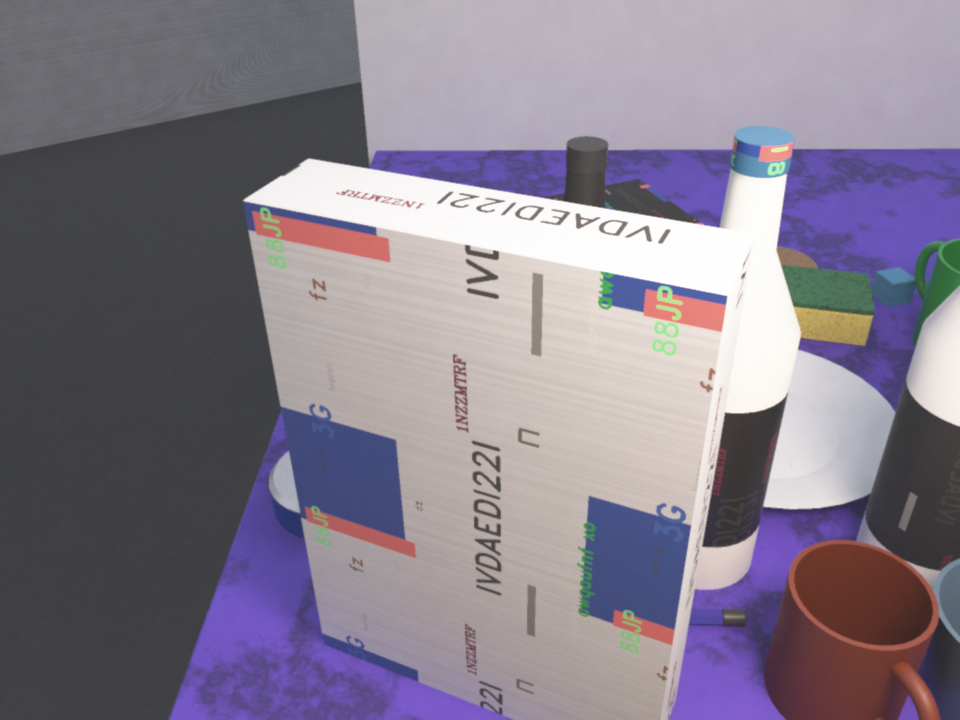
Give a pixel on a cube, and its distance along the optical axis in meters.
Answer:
(893, 287), 0.879 meters

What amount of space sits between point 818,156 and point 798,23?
0.178 m

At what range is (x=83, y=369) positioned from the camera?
2.016 metres

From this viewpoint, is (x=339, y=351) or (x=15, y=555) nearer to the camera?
(x=339, y=351)

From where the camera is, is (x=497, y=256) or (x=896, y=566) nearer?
(x=497, y=256)

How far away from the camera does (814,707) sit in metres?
0.497

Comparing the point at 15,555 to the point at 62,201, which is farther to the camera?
the point at 62,201

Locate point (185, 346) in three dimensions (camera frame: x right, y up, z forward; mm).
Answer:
(-686, 31, 2086)

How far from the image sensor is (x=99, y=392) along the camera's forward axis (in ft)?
6.373

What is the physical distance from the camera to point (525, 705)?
1.672 ft

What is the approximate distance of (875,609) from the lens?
53.3cm

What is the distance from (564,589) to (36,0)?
319.9 centimetres

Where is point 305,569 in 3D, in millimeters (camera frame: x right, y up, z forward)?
(-121, -146, 622)

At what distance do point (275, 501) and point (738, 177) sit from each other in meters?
0.382

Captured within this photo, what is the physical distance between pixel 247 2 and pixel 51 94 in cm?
77.3

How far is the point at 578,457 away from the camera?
39.2cm

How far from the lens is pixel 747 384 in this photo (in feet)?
1.653

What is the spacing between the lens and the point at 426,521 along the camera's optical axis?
460 millimetres
